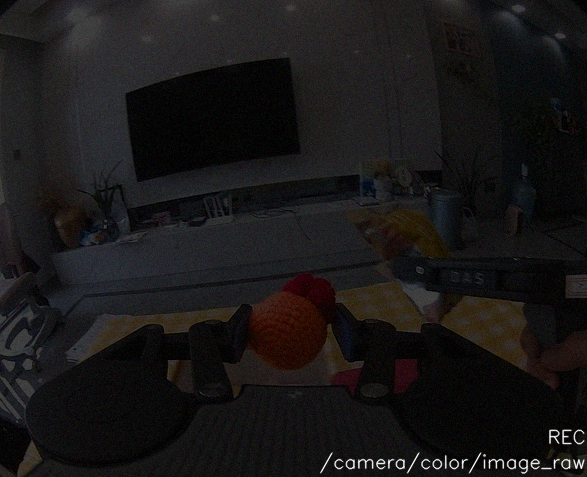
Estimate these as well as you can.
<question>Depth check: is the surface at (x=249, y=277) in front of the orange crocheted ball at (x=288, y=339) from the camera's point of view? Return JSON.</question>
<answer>{"estimate": false}</answer>
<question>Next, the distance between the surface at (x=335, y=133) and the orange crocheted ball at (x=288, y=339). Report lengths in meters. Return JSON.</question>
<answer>{"estimate_m": 1.82}</answer>
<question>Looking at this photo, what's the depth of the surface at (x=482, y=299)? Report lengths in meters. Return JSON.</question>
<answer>{"estimate_m": 0.51}</answer>
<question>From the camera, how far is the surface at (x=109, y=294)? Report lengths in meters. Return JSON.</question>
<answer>{"estimate_m": 1.50}</answer>
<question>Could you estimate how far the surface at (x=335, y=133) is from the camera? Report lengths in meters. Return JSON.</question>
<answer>{"estimate_m": 1.73}</answer>
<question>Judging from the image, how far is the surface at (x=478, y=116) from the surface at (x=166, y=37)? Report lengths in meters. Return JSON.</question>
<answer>{"estimate_m": 2.50}</answer>
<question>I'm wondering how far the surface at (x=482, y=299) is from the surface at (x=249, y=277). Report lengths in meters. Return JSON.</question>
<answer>{"estimate_m": 1.29}</answer>
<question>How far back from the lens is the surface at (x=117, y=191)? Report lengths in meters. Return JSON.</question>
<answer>{"estimate_m": 1.69}</answer>
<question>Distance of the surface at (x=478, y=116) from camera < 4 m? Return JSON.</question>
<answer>{"estimate": true}</answer>
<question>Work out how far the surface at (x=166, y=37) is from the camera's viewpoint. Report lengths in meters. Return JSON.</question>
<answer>{"estimate_m": 1.35}</answer>
